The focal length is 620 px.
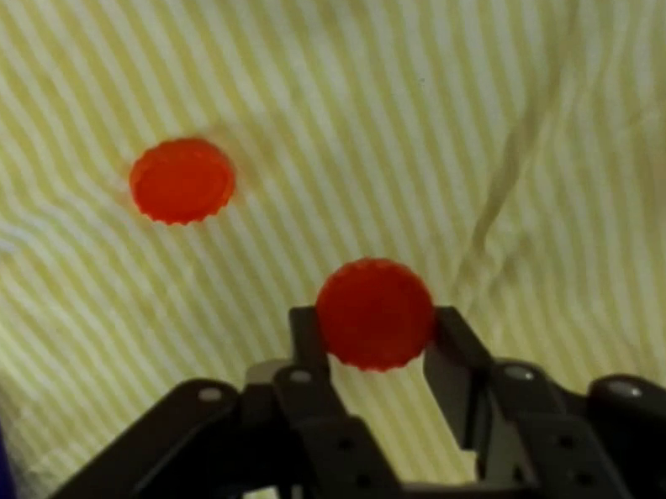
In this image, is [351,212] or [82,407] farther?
[82,407]

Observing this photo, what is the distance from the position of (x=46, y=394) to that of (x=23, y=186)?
9.0 cm

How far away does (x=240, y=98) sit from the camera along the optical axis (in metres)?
0.175

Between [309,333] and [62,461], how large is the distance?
159 millimetres

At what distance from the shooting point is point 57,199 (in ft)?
0.606

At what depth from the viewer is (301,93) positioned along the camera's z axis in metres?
0.177

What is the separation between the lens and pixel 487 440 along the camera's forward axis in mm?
131

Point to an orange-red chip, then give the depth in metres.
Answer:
(377,304), 0.153 metres

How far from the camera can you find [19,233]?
0.622 feet

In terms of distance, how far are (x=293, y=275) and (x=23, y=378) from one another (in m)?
0.112

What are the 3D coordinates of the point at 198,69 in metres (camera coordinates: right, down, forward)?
(-0.037, -0.050, 0.170)

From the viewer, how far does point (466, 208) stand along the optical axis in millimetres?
200

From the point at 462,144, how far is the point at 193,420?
12.0 cm

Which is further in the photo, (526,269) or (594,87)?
(526,269)

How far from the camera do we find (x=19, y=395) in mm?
227

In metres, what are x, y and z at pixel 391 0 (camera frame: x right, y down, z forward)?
(0.015, -0.065, 0.166)

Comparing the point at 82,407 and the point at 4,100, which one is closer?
the point at 4,100

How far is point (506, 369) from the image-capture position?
13.2cm
